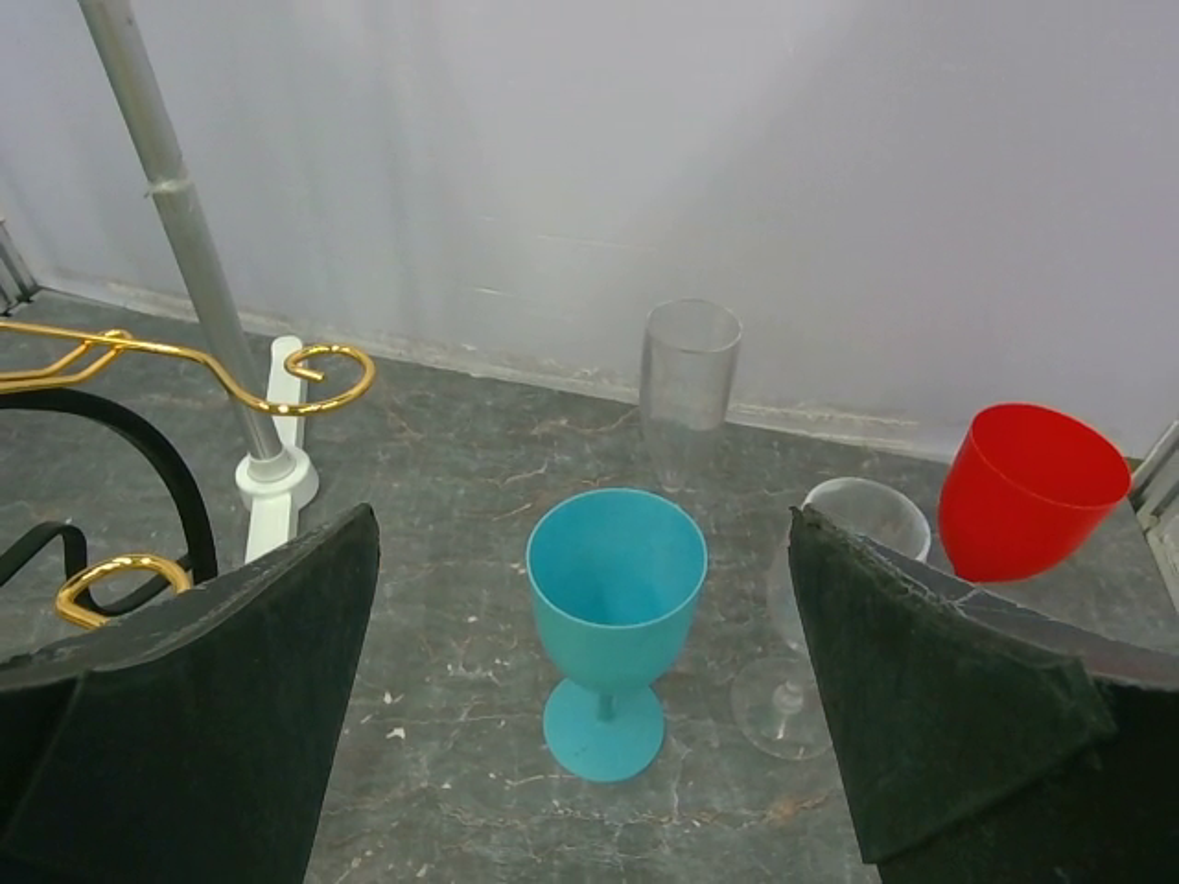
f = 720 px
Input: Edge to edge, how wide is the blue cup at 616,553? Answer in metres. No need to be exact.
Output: I'd put it at 0.07 m.
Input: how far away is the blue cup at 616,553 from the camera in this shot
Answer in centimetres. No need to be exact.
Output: The depth is 38 cm.
